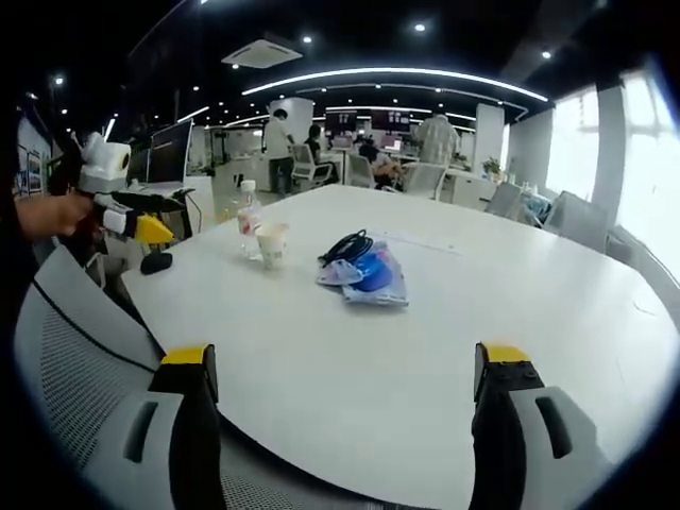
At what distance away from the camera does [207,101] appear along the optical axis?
3.892 m

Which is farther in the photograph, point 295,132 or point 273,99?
point 273,99

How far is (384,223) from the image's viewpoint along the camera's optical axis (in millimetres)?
726

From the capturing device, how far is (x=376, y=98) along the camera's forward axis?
488.3cm

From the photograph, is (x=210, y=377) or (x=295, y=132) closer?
(x=210, y=377)

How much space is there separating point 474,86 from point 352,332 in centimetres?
547.7

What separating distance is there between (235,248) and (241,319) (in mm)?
270

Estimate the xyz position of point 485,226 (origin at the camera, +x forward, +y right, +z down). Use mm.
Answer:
(776, 567, -96)

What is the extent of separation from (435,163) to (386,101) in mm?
3813

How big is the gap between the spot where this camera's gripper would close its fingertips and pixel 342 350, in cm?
17.8

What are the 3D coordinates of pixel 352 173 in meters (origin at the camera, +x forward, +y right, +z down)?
(2.812, 0.103, -1.003)

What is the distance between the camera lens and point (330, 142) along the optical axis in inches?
138.50

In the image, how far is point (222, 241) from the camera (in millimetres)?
567

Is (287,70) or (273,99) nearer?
(287,70)

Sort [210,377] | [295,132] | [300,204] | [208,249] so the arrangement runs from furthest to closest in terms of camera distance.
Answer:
1. [295,132]
2. [300,204]
3. [208,249]
4. [210,377]

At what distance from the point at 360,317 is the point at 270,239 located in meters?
0.222

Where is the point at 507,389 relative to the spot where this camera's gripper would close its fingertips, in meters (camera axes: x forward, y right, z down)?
(-0.071, 0.052, -0.001)

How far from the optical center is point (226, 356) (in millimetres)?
254

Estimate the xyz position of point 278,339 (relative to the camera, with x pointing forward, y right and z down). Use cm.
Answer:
(29.5, -9.4, 12.7)

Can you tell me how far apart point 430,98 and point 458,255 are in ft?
19.308

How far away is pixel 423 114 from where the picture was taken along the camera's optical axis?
4735 millimetres

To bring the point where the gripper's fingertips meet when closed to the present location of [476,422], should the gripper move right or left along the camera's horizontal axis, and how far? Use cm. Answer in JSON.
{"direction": "right", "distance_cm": 3.9}

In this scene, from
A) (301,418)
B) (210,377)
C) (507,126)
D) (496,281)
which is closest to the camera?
(210,377)

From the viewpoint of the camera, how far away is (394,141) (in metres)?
3.007

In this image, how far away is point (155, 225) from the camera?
178mm

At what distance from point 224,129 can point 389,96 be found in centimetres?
442.8

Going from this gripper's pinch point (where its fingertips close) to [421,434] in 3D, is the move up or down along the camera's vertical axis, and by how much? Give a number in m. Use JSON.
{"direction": "down", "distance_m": 0.142}
